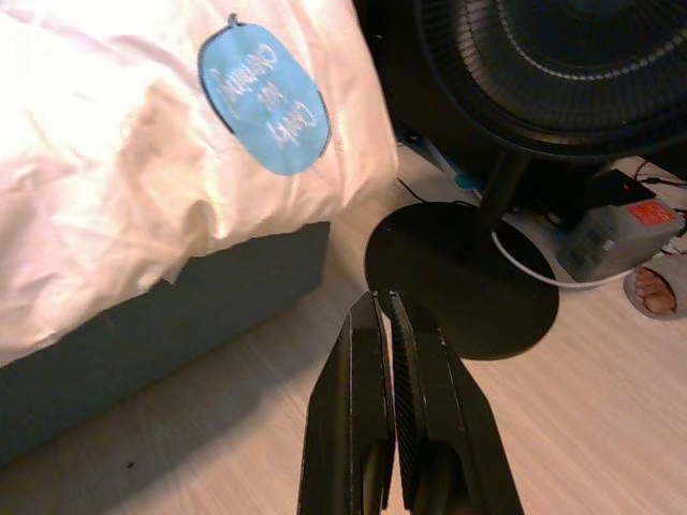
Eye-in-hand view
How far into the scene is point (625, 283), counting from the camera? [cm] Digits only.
79.7
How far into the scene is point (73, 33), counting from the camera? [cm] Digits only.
20.7
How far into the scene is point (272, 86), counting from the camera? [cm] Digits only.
26.1
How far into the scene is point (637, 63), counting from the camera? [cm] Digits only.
41.6
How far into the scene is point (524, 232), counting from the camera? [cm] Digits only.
84.6
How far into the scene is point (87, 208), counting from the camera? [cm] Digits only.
20.0
